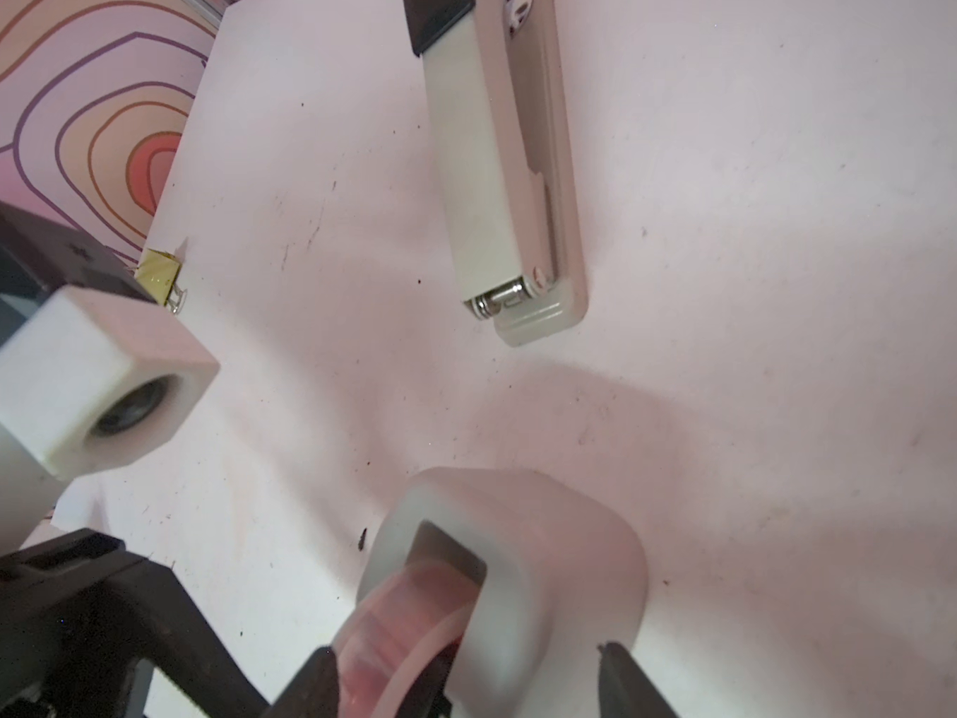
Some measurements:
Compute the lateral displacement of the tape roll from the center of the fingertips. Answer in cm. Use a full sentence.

I need to move sideways to line up with the tape roll, and the move is 1.7 cm left.

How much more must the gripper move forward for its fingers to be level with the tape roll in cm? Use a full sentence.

The approach-axis offset between the TCP and the tape roll is 1.5 cm.

